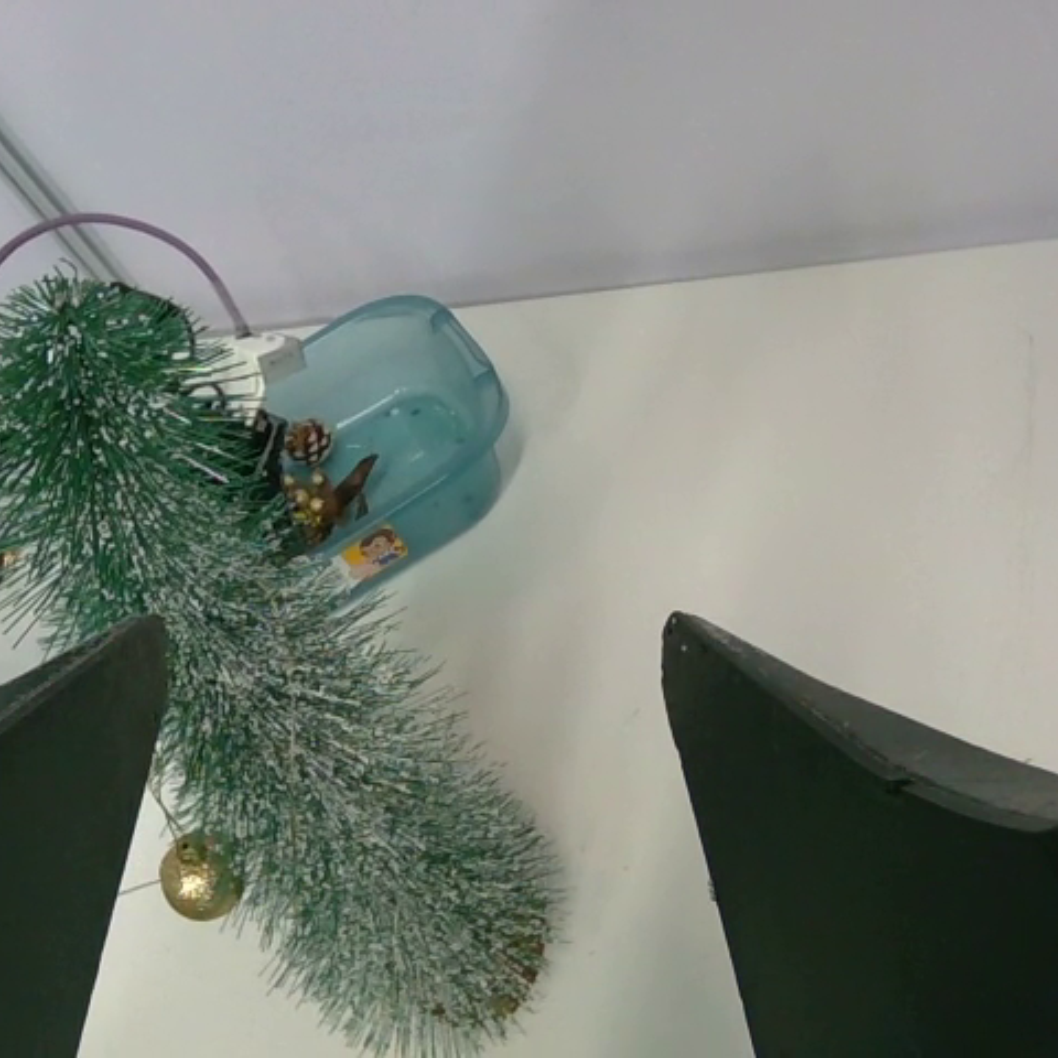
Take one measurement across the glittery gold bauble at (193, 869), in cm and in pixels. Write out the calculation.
Actual span: about 3.8 cm
Edges: (177, 838), (217, 917)
Span in pixels = sqrt((217 - 177)^2 + (917 - 838)^2) = 89 px
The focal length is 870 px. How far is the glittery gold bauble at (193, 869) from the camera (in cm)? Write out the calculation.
Depth = focal length * actual span / span in pixels = 870 * 3.8 / 89 = 37.1 cm
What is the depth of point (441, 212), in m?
0.78
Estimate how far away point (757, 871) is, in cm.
10.8
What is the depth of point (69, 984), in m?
0.11
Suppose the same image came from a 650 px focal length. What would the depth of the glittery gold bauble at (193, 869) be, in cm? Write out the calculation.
Depth = focal length * actual span / span in pixels = 650 * 3.8 / 89 = 27.8 cm
